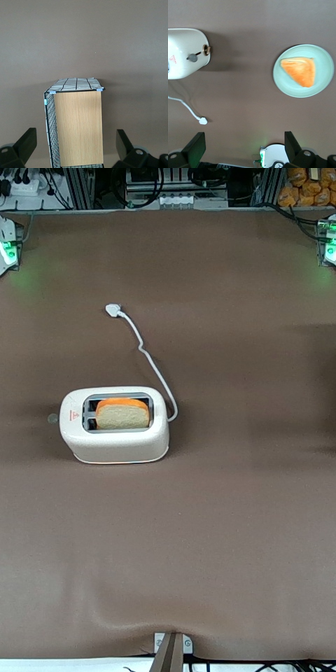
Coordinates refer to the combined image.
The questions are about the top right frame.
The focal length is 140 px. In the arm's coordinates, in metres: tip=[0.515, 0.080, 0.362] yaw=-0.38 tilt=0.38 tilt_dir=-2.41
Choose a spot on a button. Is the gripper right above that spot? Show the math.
Button: pixel (192, 58)
Going straight down, the gripper lands at: (270, 52)
Error right in the image ≈ -0.203 m
Error up in the image ≈ 0.017 m (measured in the arm's xy plane; from this camera angle, the point appears below the landing spot)
Image right, in the arm's axes = (cos(yaw), sin(yaw)) = (cos(-0.38), sin(-0.38)) = (0.929, -0.371)
Image up, in the arm's axes = (-sin(yaw), cos(yaw)) = (0.371, 0.929)
Move = error right · image right + error up · image up = -0.203 · (0.929, -0.371) + 0.017 · (0.371, 0.929) = (-0.182, 0.091) m
Goal = tip + move = (0.515, 0.080) + (-0.182, 0.091) = (0.333, 0.171) m
Distance to move = √((-0.182)² + 0.091²) = 0.203 m
Lined up (within 0.02 m)? 0.203 ≥ 0.02, so no
